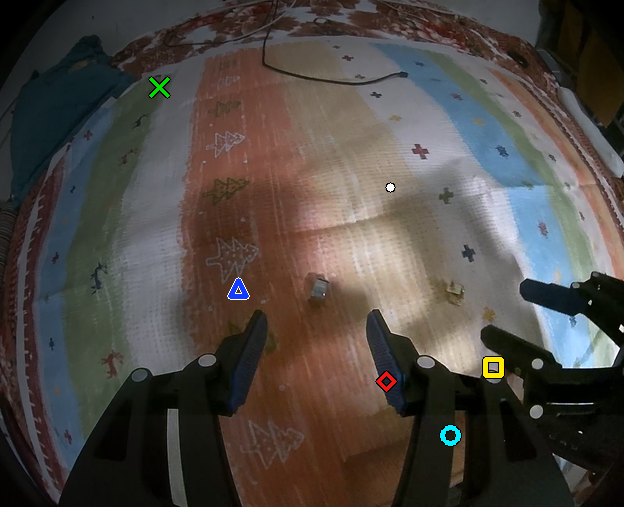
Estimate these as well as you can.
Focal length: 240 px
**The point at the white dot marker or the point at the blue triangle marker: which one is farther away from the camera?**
the point at the white dot marker

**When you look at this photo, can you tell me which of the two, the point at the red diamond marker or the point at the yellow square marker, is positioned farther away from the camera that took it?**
the point at the yellow square marker

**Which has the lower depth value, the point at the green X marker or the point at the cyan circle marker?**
the point at the cyan circle marker

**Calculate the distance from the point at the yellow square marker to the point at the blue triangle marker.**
about 21.5 cm

